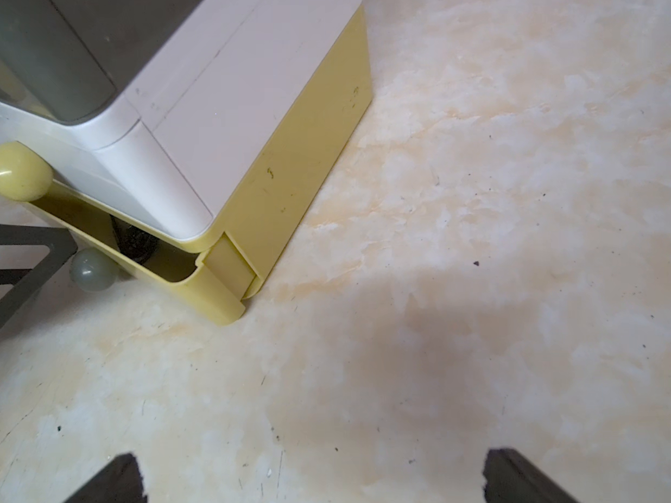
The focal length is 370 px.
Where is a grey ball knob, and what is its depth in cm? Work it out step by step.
Pixel: (92, 271)
Edges: (79, 287), (105, 255)
Size in pixels = √((105 - 79)² + (287 - 255)²) = 41 px
Real size ≈ 2.7 cm
Depth = focal length · real size / size in pixels = 370 · 2.7 / 41 = 24.4 cm
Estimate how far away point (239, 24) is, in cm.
16.0
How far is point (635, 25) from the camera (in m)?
0.27
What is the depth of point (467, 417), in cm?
19.1
